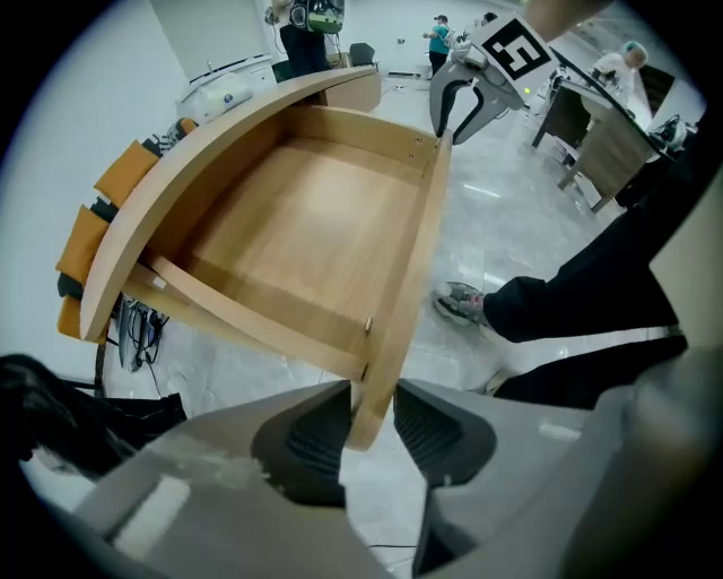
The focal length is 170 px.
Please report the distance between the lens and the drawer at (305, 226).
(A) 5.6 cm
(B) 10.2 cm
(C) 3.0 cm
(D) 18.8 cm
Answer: (D) 18.8 cm
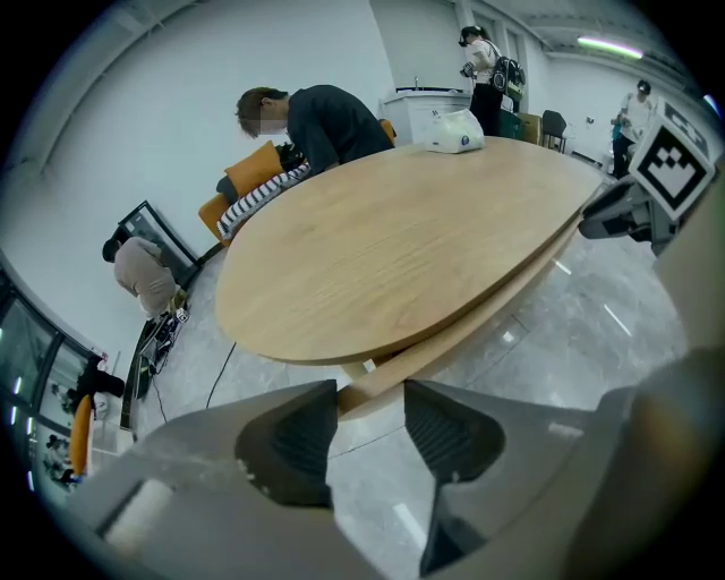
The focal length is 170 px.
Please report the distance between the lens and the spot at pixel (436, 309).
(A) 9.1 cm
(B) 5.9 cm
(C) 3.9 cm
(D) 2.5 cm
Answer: (A) 9.1 cm
